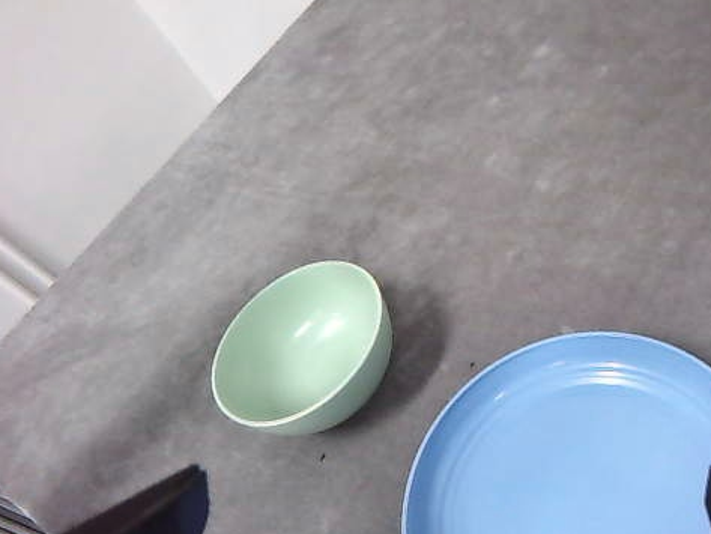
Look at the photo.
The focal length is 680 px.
The plate sits 37 cm from the camera.
The bowl has a width of 13 cm.
The camera is separated from the bowl by 54 cm.
